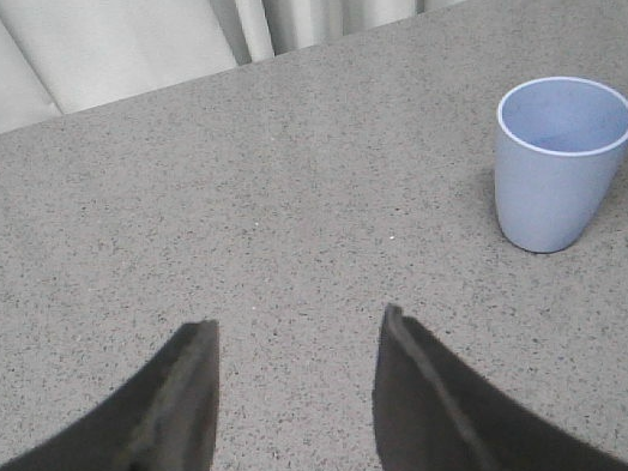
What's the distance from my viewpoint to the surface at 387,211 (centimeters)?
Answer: Along the camera's viewing axis, the surface at 387,211 is 47 centimeters out.
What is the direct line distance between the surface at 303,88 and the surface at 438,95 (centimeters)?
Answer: Straight-line distance, the surface at 303,88 to the surface at 438,95: 14 centimeters.
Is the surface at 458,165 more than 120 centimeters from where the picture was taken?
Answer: no
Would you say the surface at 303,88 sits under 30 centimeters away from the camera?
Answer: no
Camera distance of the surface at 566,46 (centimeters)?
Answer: Along the camera's viewing axis, the surface at 566,46 is 59 centimeters out.
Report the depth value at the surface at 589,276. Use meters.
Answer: The distance between the lens and the surface at 589,276 is 0.41 meters.
